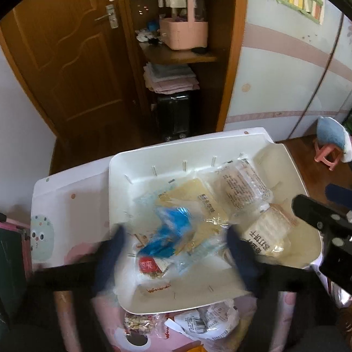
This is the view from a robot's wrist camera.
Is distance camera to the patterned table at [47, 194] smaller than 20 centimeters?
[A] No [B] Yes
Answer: [A] No
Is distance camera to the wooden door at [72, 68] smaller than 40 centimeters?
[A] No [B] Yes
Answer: [A] No
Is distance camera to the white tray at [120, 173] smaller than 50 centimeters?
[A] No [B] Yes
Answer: [B] Yes
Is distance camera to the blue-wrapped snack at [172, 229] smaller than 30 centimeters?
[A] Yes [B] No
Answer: [A] Yes
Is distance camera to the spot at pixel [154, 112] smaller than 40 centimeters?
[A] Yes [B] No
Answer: [B] No
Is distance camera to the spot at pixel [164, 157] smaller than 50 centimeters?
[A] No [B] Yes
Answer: [B] Yes
